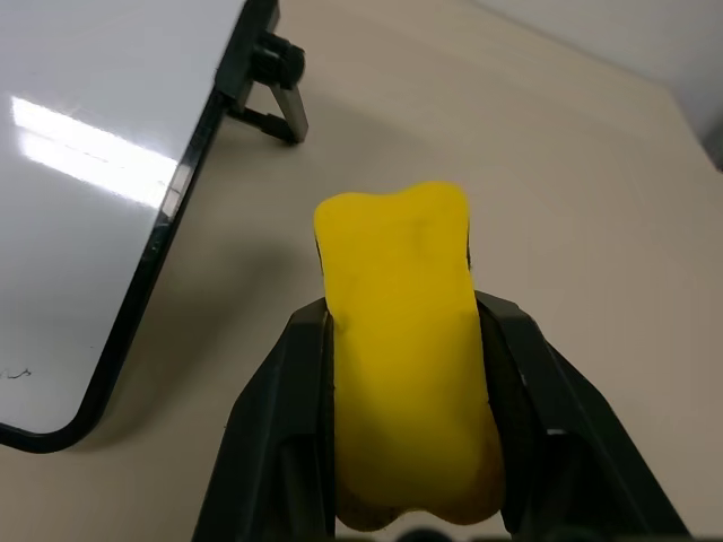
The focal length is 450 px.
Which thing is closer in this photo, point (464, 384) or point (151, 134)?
point (464, 384)

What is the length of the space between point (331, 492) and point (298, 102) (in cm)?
14.5

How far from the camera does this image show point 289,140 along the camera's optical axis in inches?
8.87

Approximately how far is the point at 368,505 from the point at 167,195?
0.339 ft

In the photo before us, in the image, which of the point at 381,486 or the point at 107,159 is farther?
the point at 107,159

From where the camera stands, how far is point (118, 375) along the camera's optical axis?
0.126 metres

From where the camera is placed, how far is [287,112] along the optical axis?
170 millimetres

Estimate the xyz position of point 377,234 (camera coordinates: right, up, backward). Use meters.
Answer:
(0.005, 0.008, -0.094)

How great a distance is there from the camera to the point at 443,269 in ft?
0.297

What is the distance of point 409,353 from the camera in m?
0.083

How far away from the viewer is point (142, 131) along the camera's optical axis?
134 mm

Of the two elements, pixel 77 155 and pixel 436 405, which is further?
pixel 77 155

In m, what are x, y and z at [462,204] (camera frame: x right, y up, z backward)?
(0.024, 0.015, -0.099)

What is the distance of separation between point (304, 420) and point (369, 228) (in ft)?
0.148

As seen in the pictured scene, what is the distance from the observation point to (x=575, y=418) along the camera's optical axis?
6.3 cm

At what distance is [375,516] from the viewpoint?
0.244ft

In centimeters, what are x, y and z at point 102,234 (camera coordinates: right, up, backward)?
(-7.3, 1.1, -12.8)

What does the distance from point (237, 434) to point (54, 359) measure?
0.089 m

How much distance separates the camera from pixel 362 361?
0.083m

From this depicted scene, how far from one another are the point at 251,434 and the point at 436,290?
0.145 feet

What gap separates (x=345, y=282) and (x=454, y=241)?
0.025 m
